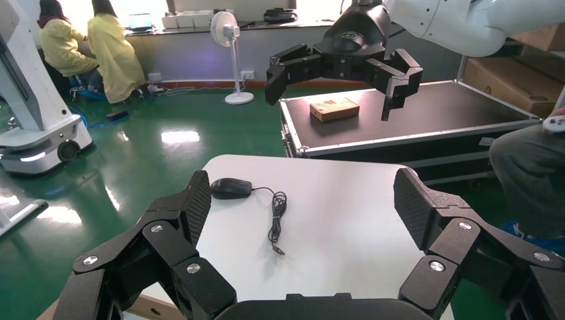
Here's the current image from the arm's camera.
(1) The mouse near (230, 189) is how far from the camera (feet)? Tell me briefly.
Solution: 2.3 feet or so.
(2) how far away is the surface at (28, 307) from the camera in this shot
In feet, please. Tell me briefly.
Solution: Somewhere near 4.2 feet.
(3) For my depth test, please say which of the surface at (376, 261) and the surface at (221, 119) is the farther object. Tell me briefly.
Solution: The surface at (221, 119) sits farther back.
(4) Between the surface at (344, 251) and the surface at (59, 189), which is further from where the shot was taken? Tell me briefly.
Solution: My answer is the surface at (59, 189).
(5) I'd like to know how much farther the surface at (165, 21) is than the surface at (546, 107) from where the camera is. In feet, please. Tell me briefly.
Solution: Roughly 5.7 feet farther from the camera.
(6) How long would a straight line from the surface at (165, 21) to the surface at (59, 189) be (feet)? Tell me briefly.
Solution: 7.5 feet
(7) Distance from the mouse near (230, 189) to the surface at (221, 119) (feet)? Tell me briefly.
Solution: They're about 7.8 feet apart.
